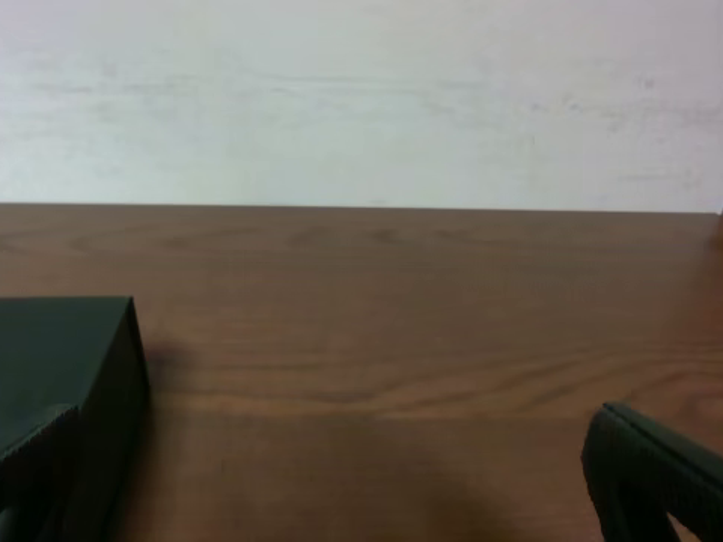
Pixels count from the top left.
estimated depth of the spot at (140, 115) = 53cm
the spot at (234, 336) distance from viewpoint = 38cm
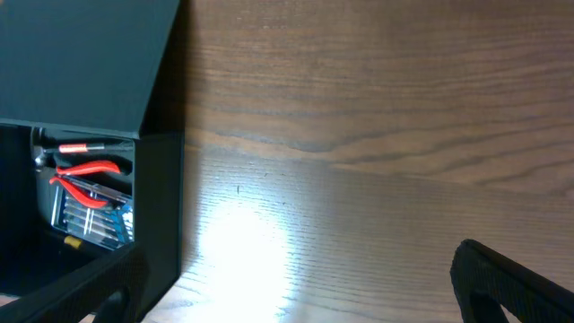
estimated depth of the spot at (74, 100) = 26cm
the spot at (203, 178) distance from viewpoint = 33cm
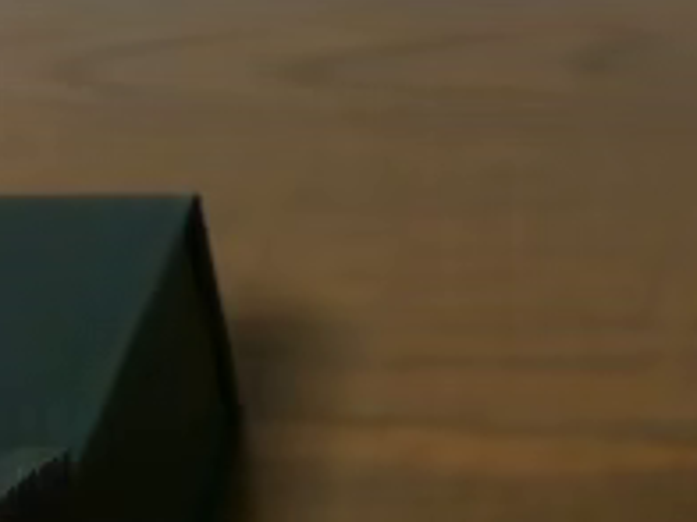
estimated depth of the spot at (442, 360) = 37cm
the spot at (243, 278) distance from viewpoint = 42cm
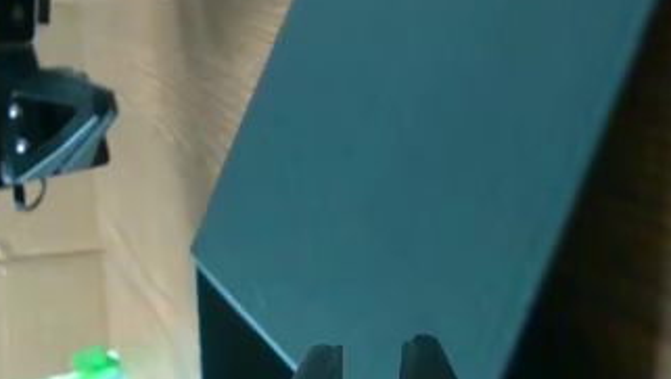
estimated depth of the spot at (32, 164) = 39cm
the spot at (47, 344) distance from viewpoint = 109cm
